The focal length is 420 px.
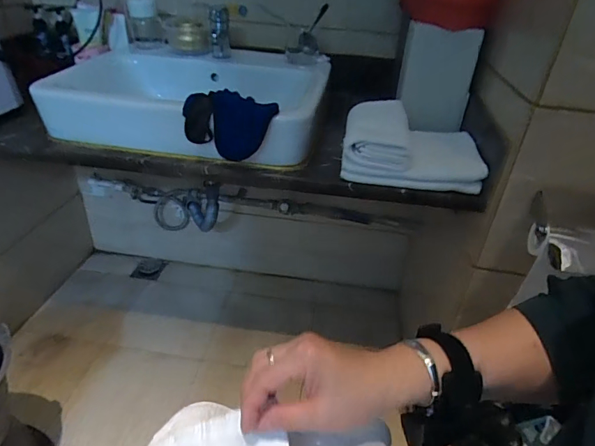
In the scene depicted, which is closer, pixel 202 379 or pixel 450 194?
pixel 450 194

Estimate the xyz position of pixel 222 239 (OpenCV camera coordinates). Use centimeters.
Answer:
(-26.1, 5.7, 145.5)

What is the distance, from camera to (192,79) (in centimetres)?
101.1

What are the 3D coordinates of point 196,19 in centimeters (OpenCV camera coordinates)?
(-24.6, -49.4, 101.3)

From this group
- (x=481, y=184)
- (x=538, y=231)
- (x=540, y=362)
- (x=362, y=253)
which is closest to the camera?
(x=540, y=362)

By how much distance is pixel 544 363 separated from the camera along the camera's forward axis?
1.158 ft

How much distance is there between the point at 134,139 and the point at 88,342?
0.753 meters

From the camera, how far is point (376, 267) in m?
1.450

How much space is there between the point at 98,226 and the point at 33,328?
412 millimetres

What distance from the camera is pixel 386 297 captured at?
150.2cm

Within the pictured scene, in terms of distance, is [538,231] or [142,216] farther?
[142,216]

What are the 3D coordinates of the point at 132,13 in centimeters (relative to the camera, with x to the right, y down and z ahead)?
(-40.4, -51.2, 101.7)

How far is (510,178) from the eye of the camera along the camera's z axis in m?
0.668

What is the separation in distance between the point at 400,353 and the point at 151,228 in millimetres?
1289

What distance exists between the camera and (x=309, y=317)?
4.770ft

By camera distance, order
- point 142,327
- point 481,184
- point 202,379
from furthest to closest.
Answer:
point 142,327
point 202,379
point 481,184

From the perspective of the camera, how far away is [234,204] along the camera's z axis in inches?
52.97

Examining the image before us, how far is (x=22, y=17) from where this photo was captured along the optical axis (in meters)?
1.065

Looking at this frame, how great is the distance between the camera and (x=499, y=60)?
0.828 m

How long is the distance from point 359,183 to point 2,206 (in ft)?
3.696

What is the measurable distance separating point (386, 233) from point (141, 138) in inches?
32.84

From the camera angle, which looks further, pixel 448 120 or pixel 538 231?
pixel 448 120

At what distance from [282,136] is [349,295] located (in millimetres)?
885
